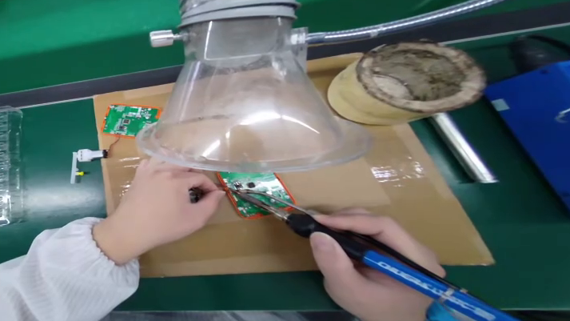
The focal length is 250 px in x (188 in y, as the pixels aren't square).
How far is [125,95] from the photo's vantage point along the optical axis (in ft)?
0.982

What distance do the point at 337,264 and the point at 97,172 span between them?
0.263m

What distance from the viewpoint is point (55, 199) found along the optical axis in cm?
26.3

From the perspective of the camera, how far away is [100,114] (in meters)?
0.284

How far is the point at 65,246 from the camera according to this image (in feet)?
0.622

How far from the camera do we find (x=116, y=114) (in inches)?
11.26

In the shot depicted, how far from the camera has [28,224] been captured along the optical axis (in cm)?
24.7

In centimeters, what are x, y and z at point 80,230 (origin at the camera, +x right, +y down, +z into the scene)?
(-18.1, 10.1, 21.2)

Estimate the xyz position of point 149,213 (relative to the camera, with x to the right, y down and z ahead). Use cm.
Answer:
(-11.0, 6.9, 22.2)

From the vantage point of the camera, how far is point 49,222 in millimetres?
256

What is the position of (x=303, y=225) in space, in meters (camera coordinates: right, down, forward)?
(0.012, 0.073, 0.280)

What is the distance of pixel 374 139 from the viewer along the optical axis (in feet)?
1.285

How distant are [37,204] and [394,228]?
1.223 ft

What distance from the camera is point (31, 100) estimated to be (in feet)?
0.847
